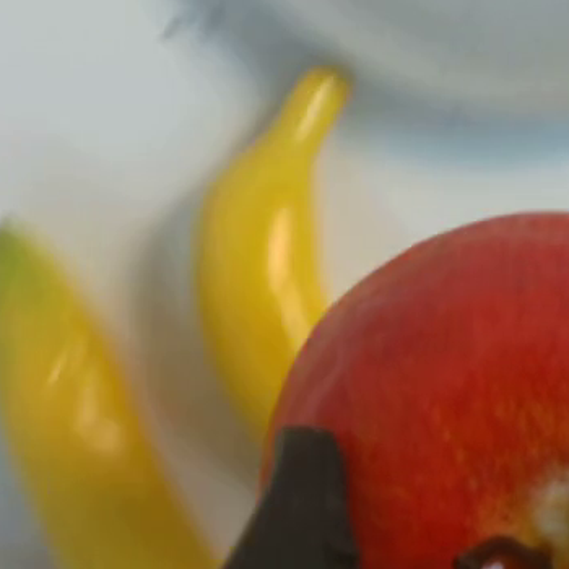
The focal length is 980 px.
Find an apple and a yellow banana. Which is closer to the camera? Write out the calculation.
Apple: at (542, 390), depth ≈ 9.8 cm
Yellow banana: at (127, 545), depth ≈ 24.0 cm
Depths: 9.8 < 24.0
Answer: apple
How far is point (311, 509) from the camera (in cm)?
9.0
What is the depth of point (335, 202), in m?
0.266
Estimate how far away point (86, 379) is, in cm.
24.7
